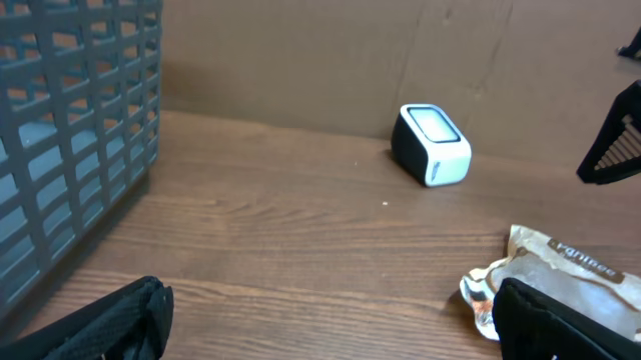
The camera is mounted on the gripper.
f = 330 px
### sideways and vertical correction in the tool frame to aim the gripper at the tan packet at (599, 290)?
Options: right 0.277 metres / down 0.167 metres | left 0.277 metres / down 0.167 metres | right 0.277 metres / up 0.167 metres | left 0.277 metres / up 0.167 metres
right 0.277 metres / down 0.167 metres

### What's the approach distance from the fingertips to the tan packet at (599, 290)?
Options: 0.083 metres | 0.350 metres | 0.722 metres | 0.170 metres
0.170 metres

